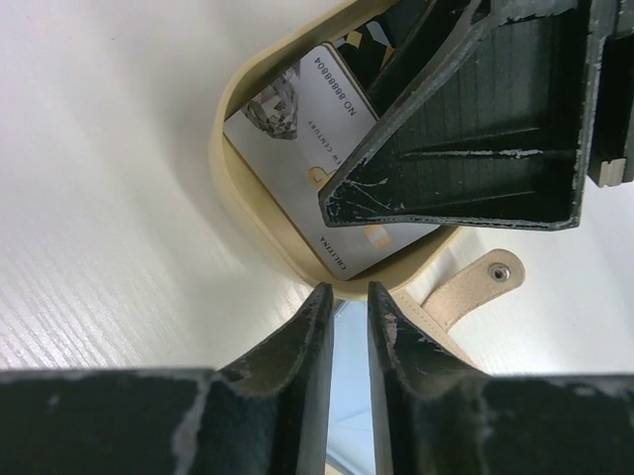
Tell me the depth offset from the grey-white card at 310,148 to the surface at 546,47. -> Approx. -0.069 m.
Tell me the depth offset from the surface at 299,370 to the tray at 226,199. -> Approx. 0.107 m.
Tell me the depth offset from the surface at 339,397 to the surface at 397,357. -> Approx. -0.112 m.
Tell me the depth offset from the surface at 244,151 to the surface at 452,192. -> Approx. -0.043 m.
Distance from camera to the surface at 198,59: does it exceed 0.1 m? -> Yes.
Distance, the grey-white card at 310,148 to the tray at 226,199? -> Approx. 0.041 m.
